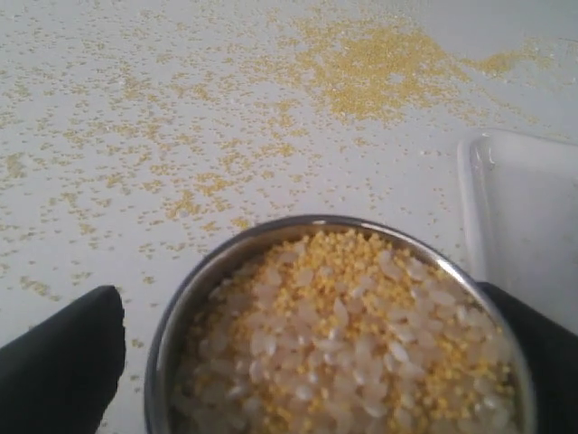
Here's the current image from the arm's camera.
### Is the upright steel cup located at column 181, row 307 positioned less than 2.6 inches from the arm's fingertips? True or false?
true

